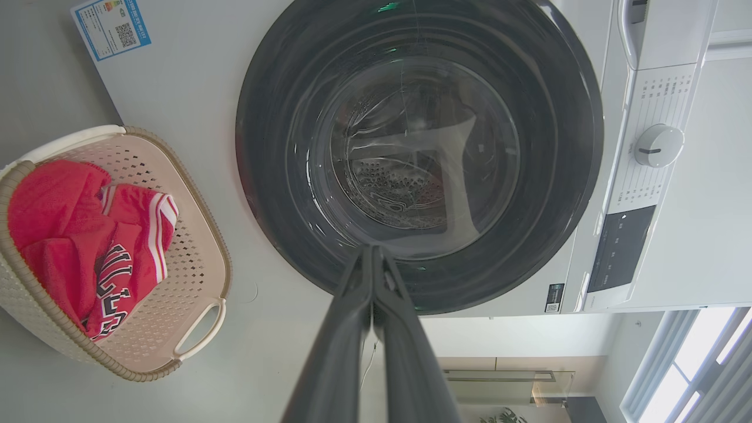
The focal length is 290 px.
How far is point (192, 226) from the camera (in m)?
0.426
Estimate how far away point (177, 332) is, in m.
0.401
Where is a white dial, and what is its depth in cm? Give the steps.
Location: (661, 140)
Edges: (653, 167), (665, 125)
Size in pixels = sqrt((665 - 653)^2 + (167 - 125)^2) = 44 px
Physical size ≈ 5.2 cm
Depth = focal length * physical size / size in pixels = 290 * 5.2 / 44 = 34.3 cm
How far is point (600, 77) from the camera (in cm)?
32.0
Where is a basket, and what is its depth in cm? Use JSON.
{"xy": [126, 150], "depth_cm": 33.5}
